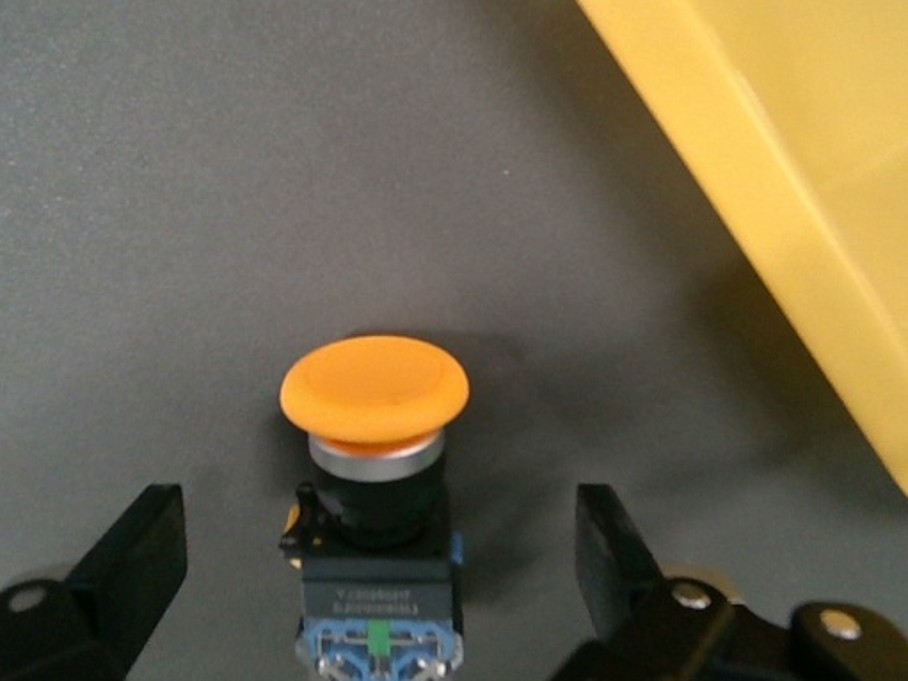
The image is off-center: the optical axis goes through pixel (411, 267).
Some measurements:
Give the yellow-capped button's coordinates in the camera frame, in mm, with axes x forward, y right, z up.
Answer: [140, -9, -25]
